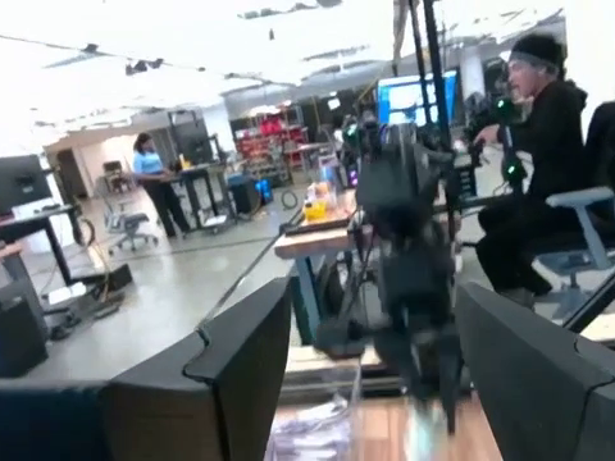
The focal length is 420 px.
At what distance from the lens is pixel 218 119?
5790mm

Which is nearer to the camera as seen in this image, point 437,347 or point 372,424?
point 437,347

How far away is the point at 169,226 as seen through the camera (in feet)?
19.877

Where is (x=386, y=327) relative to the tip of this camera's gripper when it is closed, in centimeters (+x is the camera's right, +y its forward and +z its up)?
(5.0, 24.7, -6.4)

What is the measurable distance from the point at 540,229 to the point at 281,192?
4.486m

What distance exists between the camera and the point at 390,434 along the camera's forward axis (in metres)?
0.602

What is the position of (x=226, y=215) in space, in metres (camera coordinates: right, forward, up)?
(-1.182, 6.220, 0.214)

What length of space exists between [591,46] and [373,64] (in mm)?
2460

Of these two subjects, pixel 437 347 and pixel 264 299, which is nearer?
pixel 264 299

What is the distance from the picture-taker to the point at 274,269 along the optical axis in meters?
4.079

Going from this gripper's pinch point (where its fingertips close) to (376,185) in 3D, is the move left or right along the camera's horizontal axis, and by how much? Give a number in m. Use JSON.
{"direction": "right", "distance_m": 0.041}

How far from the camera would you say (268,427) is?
0.088 metres

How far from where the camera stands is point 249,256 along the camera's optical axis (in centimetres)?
465.6

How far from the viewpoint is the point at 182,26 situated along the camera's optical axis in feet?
17.045

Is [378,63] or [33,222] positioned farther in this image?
[378,63]

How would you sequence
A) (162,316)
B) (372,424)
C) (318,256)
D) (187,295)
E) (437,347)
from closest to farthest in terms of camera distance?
(437,347) < (372,424) < (318,256) < (162,316) < (187,295)

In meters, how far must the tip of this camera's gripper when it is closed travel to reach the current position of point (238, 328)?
0.043

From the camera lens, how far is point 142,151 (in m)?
5.705

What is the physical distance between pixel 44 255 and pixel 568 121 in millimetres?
4648

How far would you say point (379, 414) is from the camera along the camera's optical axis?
64.9 centimetres

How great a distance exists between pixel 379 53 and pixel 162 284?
385.0cm

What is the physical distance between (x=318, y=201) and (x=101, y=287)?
3.071m

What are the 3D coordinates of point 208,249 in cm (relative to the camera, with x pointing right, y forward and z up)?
(-123.3, 531.3, -23.5)

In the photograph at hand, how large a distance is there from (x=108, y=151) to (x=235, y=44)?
7.184ft

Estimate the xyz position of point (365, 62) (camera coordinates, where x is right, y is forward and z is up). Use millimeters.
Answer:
(763, 5356, 2187)

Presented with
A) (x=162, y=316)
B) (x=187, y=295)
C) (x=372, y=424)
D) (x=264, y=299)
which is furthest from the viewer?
(x=187, y=295)

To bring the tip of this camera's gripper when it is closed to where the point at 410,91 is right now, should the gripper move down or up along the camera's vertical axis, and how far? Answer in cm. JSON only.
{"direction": "up", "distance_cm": 92.6}
